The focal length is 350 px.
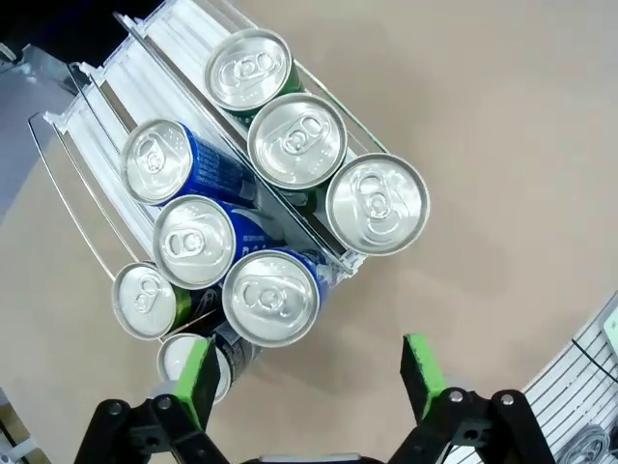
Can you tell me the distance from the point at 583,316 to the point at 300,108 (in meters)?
0.36

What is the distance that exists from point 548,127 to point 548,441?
502 mm

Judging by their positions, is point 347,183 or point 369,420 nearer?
point 347,183

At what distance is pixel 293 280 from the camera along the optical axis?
0.18m

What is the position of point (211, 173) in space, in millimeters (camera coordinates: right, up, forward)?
(-61, 37, 208)

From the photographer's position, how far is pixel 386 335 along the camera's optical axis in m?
0.31

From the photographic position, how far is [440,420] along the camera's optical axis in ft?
0.30

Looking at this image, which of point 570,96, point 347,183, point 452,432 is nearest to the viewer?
point 452,432

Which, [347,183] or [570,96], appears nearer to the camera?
[347,183]

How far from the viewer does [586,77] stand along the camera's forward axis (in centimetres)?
27.9

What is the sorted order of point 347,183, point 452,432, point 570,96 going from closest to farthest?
point 452,432
point 347,183
point 570,96

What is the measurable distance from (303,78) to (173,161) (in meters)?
0.18

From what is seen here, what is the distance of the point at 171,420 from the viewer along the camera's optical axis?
9.6 cm

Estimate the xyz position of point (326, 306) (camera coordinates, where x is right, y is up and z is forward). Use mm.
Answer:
(15, -68, 319)

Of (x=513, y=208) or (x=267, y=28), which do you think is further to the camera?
(x=267, y=28)

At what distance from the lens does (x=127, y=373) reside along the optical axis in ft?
1.14

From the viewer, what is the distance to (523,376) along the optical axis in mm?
295

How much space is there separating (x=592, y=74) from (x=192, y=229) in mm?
445

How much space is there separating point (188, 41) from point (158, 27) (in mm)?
53

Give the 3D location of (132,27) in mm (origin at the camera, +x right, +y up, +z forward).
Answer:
(-212, 246, 325)

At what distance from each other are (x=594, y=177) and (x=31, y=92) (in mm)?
2284

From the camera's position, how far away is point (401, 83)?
1.003 feet

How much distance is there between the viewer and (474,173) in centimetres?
30.0
